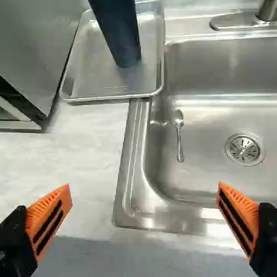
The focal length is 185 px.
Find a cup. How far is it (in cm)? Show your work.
Location: (114, 22)
Endpoints: (96, 18), (136, 13)
Apparent size = sqrt((136 - 96)**2 + (18 - 13)**2) = 40 px
Actual size ~ 7.7 cm
Distance from the camera = focal length * actual size / apparent size = 185 * 7.7 / 40 = 35.6 cm
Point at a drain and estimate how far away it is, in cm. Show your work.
Location: (245, 148)
Endpoints: (225, 150), (261, 150)
Apparent size = 261 - 225 = 36 px
Actual size ~ 10.1 cm
Distance from the camera = focal length * actual size / apparent size = 185 * 10.1 / 36 = 51.9 cm
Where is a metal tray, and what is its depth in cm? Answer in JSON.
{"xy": [152, 68], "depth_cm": 42.2}
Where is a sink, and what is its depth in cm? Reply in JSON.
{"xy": [139, 214], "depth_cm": 32.0}
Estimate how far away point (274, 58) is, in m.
0.48
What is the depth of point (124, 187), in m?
0.34
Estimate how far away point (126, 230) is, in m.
0.32
